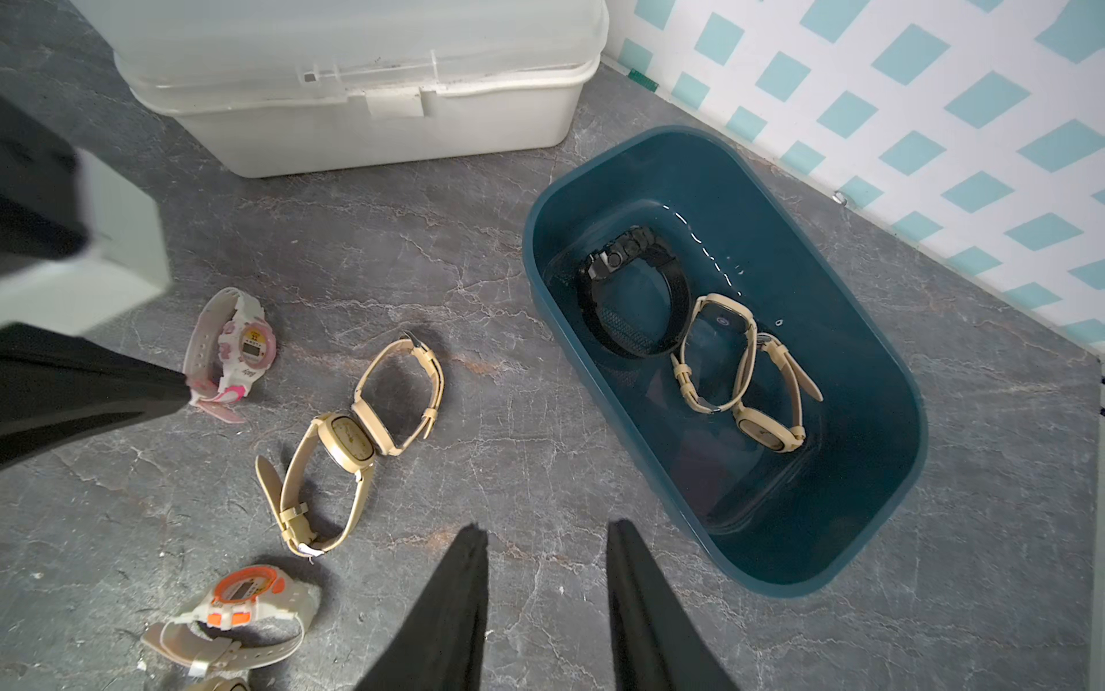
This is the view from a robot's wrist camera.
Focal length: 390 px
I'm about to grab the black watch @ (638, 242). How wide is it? about 7.9 cm
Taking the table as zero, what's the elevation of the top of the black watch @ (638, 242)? about 5.0 cm
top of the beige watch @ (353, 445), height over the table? about 3.6 cm
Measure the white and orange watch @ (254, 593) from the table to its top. about 3.2 cm
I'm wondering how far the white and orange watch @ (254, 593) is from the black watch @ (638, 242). about 27.7 cm
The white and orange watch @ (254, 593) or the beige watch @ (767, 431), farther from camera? the beige watch
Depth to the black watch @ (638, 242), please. about 24.8 cm
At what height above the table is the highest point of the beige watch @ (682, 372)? about 2.6 cm
